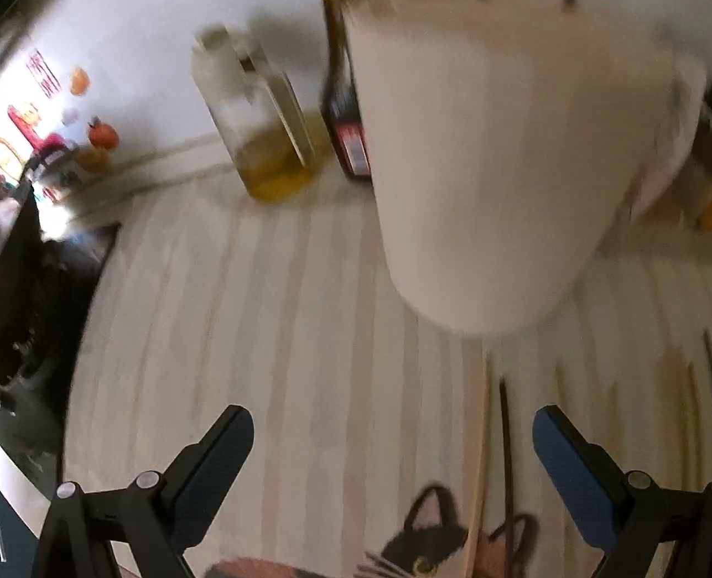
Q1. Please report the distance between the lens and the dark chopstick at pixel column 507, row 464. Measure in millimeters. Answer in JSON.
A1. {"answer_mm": 189}

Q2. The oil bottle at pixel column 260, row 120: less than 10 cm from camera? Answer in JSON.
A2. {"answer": false}

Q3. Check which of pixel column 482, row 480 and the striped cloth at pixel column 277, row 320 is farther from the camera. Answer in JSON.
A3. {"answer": "striped cloth at pixel column 277, row 320"}

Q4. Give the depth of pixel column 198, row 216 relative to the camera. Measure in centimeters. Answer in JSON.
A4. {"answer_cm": 35.0}

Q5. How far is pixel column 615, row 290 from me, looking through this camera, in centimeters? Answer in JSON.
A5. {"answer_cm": 22.2}

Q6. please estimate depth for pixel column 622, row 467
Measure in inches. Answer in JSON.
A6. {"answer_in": 6.4}

